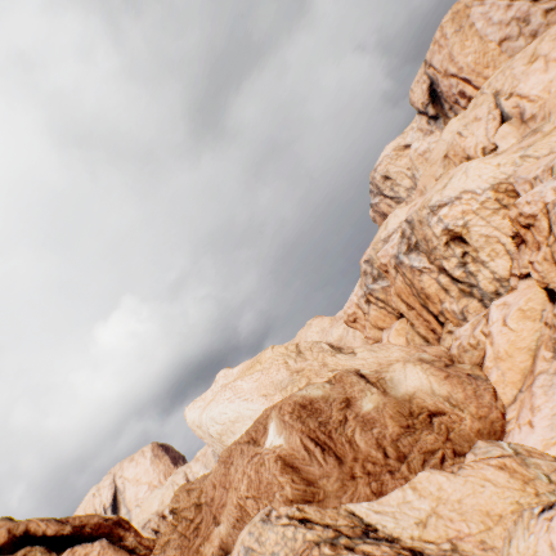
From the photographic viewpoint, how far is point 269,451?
23.0m

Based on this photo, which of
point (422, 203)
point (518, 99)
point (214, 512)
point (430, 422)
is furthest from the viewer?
point (518, 99)

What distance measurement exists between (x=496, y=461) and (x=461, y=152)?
44885mm

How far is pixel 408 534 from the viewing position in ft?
64.9

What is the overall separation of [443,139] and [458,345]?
41764mm

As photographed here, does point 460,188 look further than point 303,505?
Yes

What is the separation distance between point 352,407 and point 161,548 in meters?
15.1

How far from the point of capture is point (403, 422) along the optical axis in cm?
2504

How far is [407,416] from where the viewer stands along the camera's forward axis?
2540 centimetres

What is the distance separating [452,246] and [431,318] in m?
10.0

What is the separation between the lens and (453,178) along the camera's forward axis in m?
44.1

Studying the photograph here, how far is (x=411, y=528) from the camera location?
2010 centimetres

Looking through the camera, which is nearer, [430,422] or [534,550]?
[534,550]

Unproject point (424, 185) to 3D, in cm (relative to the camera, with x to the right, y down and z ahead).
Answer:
(2373, -1512, 7027)

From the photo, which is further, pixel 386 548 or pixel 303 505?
pixel 303 505

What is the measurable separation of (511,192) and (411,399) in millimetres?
23500

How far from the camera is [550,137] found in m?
38.9

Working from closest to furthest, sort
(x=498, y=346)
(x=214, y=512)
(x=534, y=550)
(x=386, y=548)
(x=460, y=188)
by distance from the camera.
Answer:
(x=534, y=550) → (x=386, y=548) → (x=214, y=512) → (x=498, y=346) → (x=460, y=188)

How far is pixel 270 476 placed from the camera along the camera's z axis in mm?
22092

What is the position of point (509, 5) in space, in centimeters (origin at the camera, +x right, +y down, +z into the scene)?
(3980, -4735, 7560)

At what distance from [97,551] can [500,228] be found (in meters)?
41.9

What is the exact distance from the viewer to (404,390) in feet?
91.0

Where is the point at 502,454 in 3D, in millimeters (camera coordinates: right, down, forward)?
(12000, 9582, 23317)
